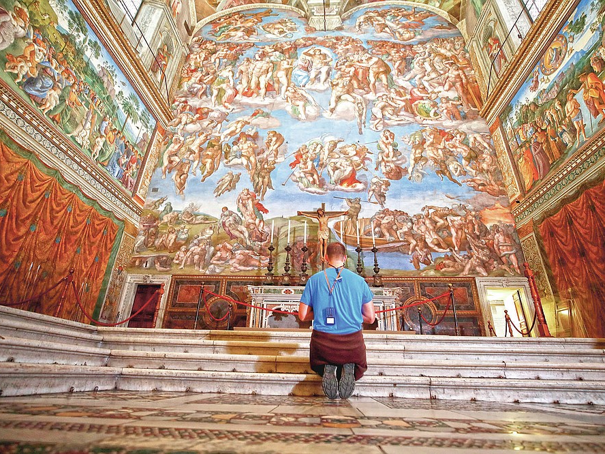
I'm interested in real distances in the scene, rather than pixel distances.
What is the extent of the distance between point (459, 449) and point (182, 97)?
45.7 feet

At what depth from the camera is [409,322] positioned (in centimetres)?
816

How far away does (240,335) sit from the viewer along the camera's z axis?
4820 millimetres

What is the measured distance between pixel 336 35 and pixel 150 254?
11.9 metres

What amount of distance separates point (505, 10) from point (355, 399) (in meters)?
13.7

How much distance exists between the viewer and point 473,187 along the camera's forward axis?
991 cm

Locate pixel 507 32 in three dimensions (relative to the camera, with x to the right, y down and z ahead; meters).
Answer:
(6.94, -6.56, 10.41)

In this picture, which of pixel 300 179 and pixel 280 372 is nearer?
pixel 280 372

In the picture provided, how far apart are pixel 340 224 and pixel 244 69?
8.03m

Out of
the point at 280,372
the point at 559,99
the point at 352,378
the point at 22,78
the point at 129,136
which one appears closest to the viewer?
the point at 352,378

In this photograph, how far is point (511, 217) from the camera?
9.33 m

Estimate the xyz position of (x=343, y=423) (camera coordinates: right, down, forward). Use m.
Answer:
(0.19, 0.92, 1.46)

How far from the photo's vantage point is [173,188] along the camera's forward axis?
10.5m

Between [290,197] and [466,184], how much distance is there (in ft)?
18.7

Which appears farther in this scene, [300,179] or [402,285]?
[300,179]

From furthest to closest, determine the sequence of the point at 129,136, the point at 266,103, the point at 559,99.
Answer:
the point at 266,103 → the point at 129,136 → the point at 559,99

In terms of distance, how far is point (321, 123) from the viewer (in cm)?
1167

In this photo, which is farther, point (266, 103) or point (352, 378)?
point (266, 103)

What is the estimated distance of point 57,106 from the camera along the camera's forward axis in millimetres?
7325

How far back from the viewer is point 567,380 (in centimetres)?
288

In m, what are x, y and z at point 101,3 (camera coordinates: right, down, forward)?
(-5.34, -5.93, 8.44)

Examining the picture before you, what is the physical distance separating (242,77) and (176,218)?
21.7 ft

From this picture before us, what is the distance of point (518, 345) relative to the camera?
4.30m
